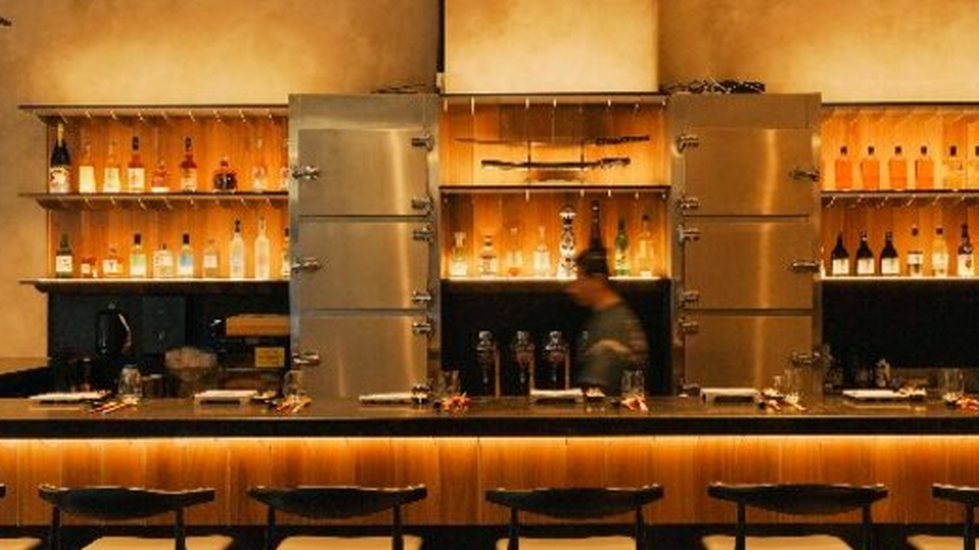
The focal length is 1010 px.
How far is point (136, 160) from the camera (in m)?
5.71
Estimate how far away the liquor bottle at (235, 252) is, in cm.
578.5
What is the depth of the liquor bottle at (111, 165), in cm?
580.5
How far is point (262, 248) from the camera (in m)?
5.79
